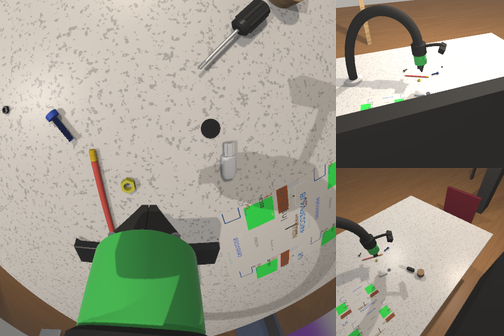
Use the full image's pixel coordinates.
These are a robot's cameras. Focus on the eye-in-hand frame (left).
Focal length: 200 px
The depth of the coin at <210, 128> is 21.4 cm.
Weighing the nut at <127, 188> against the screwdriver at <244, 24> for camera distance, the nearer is the screwdriver.
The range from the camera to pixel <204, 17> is 16.6 cm.
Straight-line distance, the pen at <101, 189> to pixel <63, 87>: 13.0 cm.
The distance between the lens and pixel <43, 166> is 22.6 cm.
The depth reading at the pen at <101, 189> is 23.3 cm.
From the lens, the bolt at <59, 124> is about 19.6 cm away.
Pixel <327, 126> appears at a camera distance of 21.8 cm.
